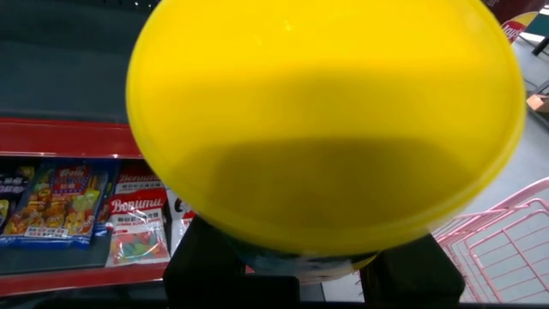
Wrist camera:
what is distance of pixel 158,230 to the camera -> About 64 centimetres.
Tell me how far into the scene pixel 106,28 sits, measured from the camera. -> It's 44 centimetres away.
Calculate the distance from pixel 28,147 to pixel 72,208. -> They're about 42 centimetres apart.
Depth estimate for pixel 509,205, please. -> About 64 centimetres from the camera.
